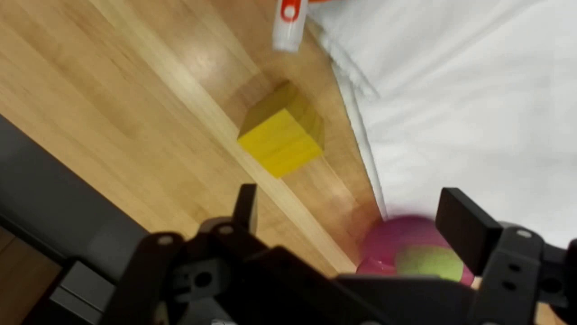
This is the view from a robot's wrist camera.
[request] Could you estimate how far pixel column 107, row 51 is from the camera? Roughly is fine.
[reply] approx. 28 cm
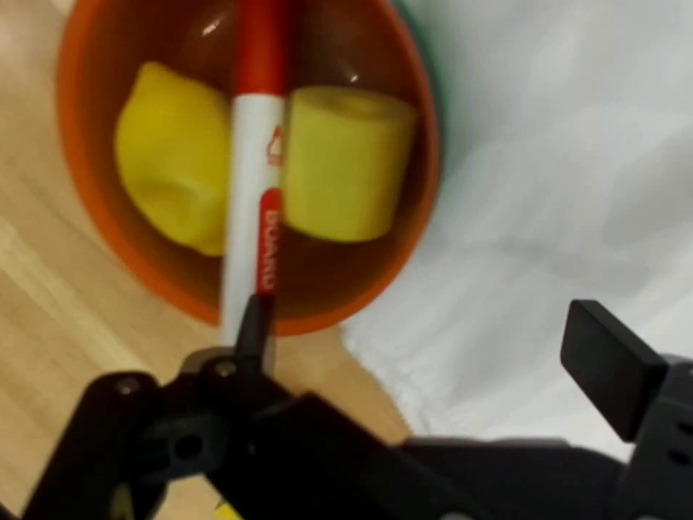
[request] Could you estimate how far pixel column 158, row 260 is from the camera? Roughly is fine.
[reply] approx. 18 cm
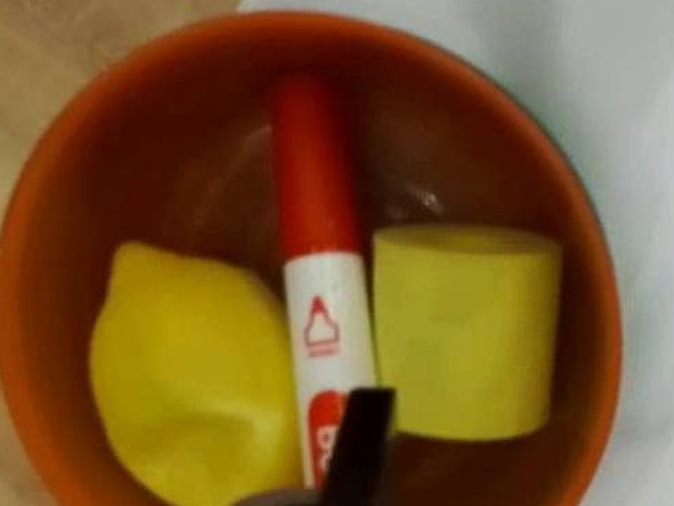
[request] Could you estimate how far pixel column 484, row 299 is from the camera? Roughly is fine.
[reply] approx. 19 cm
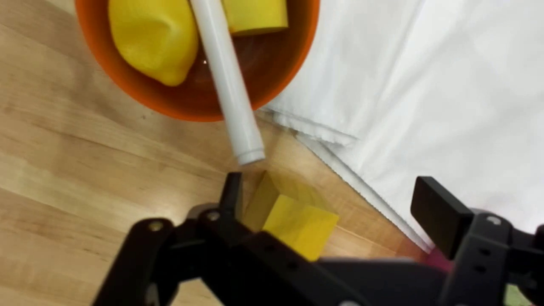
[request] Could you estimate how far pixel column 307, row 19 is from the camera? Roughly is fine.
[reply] approx. 18 cm
